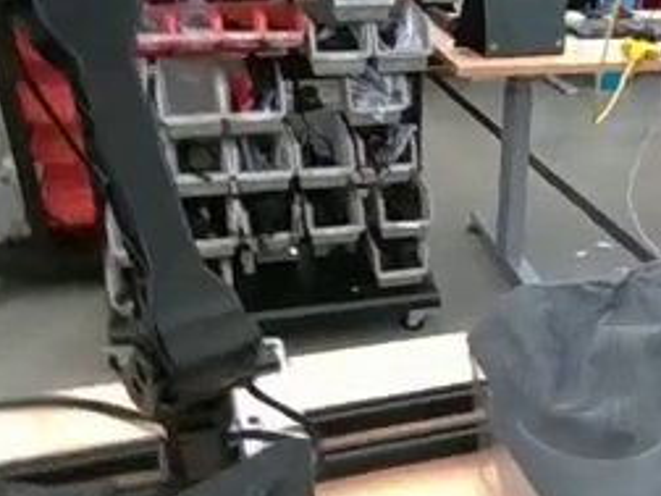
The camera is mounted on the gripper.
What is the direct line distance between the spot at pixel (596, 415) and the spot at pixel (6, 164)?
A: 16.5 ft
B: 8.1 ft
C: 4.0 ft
B
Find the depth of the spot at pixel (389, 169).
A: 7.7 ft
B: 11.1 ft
A
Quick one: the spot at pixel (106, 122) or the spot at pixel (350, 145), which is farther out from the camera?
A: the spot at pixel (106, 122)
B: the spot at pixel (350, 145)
B
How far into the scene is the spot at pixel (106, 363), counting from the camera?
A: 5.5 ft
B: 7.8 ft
B
